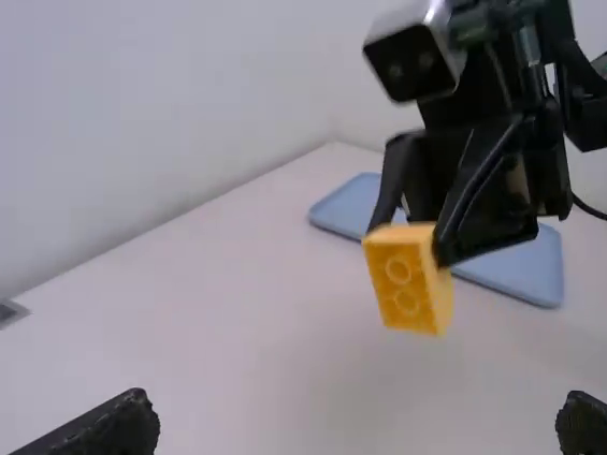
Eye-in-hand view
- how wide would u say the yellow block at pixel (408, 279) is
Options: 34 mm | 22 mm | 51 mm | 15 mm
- 34 mm
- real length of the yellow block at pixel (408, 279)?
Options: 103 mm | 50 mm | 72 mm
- 50 mm
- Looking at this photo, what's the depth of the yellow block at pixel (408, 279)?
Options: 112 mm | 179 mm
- 179 mm
